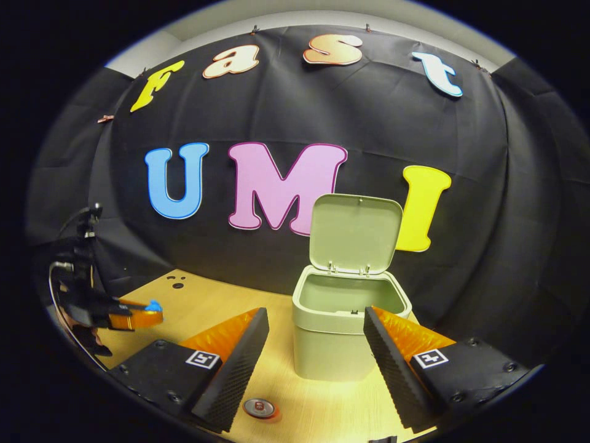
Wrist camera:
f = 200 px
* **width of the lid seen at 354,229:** 0.188m
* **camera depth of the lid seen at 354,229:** 0.411m
